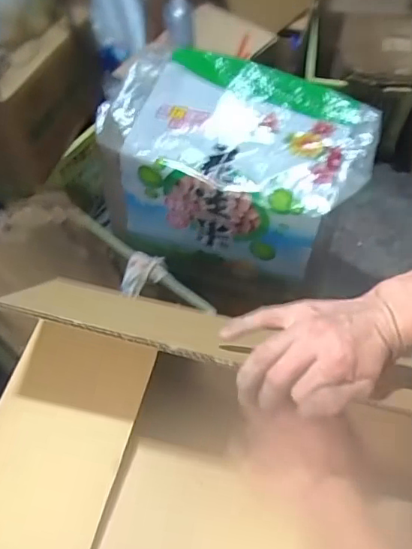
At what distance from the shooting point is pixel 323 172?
3.231 feet

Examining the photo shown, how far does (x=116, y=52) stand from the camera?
1.405 m

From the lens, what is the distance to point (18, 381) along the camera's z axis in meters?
0.566

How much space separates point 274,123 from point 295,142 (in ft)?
0.199

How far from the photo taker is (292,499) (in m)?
0.480

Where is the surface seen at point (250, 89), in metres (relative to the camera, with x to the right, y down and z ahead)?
(0.089, -0.376, 1.063)

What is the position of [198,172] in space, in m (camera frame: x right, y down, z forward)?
(-0.014, -0.196, 1.017)

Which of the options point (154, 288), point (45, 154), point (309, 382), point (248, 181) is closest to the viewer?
point (309, 382)

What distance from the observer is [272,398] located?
0.458 m

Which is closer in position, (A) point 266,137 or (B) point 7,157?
(A) point 266,137

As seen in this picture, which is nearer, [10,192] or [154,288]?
[154,288]

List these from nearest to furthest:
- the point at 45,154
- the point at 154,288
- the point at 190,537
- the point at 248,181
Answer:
1. the point at 190,537
2. the point at 248,181
3. the point at 154,288
4. the point at 45,154

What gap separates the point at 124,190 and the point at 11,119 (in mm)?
305

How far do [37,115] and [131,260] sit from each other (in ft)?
1.256

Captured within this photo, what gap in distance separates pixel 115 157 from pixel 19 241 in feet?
0.807

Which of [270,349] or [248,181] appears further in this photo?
[248,181]

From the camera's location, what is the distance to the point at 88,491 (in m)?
0.513

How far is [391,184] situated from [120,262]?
2.900 ft

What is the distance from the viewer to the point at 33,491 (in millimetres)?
518

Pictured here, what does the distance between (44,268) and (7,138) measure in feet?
1.113

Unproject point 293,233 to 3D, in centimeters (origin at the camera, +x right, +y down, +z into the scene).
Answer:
(17.0, -8.1, 104.4)

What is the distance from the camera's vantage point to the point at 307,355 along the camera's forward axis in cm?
44.0

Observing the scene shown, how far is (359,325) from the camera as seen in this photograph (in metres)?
0.451
